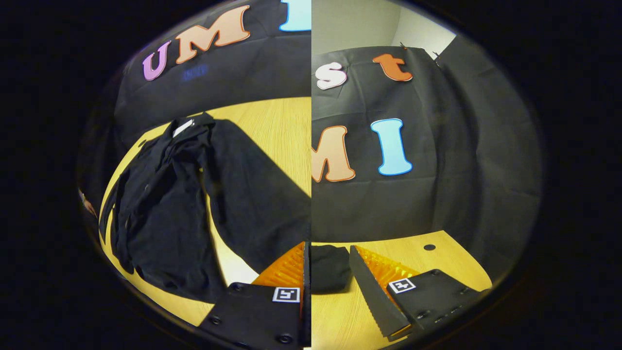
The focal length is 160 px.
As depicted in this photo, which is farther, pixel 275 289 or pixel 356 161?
pixel 356 161

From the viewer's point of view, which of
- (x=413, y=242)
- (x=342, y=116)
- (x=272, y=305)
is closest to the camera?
(x=272, y=305)

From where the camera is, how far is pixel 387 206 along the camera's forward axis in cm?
65.2

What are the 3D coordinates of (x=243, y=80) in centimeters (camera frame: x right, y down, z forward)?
(-40.6, -78.9, 72.5)

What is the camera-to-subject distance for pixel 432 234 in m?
0.584

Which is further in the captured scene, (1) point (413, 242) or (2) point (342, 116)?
(2) point (342, 116)

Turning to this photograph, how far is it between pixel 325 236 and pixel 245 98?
105.4 centimetres

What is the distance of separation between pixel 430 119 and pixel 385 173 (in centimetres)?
40.1

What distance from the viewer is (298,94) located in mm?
823

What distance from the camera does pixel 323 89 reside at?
2.459 feet

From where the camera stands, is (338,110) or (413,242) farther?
(338,110)

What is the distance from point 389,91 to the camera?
23.20 inches

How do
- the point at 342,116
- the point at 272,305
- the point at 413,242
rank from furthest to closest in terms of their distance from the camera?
the point at 342,116
the point at 413,242
the point at 272,305

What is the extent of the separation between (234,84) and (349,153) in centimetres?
86.8

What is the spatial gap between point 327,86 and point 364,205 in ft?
2.519

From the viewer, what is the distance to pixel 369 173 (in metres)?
0.687

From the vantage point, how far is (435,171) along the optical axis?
542 millimetres

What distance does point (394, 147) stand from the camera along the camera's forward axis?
619 mm

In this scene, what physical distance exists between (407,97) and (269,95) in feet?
2.621

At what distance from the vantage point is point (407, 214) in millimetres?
610

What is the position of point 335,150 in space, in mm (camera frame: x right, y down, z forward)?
(135, -218, 750)

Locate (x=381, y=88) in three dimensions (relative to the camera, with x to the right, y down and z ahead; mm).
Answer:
(385, -599, 604)

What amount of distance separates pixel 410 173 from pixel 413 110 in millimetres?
355
